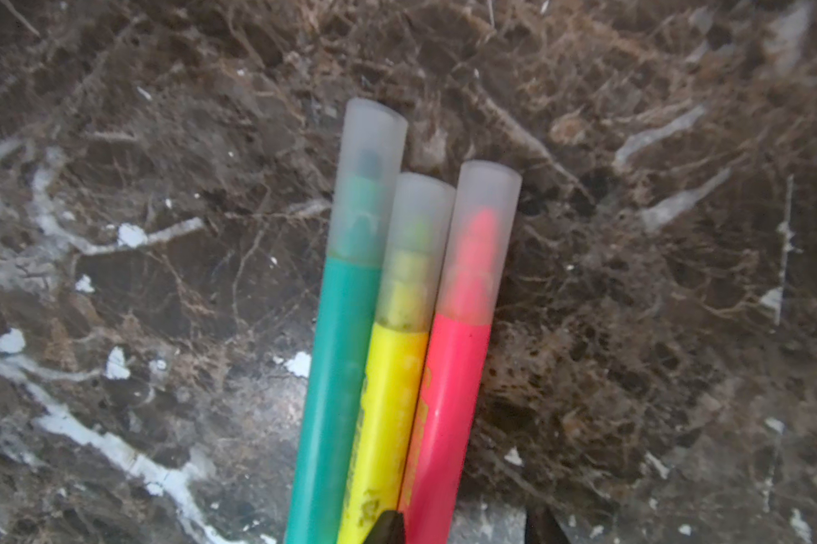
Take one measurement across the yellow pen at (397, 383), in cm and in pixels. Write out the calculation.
Actual size ≈ 1.4 cm
Edge pixels: (365, 378), (419, 387)
Size in pixels = √((419 − 365)² + (387 − 378)²) = 55 px
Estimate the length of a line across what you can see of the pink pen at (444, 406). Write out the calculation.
Actual size ≈ 1.5 cm
Edge pixels: (419, 401), (473, 412)
Size in pixels = √((473 − 419)² + (412 − 401)²) = 55 px
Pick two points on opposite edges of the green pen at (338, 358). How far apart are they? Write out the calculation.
Actual size ≈ 1.4 cm
Edge pixels: (312, 354), (365, 362)
Size in pixels = √((365 − 312)² + (362 − 354)²) = 54 px
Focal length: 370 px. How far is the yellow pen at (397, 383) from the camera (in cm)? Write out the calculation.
Depth = focal length × actual size / size in pixels = 370 × 1.4 / 55 = 9.4 cm
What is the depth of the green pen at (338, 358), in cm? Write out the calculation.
Depth = focal length × actual size / size in pixels = 370 × 1.4 / 54 = 9.6 cm
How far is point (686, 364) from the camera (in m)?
0.100
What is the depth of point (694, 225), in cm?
9.5
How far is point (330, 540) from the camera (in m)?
0.106
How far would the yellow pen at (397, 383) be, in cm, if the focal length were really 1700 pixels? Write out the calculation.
Depth = focal length × actual size / size in pixels = 1700 × 1.4 / 55 = 43.3 cm
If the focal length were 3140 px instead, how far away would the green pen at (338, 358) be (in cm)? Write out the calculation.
Depth = focal length × actual size / size in pixels = 3140 × 1.4 / 54 = 81.4 cm
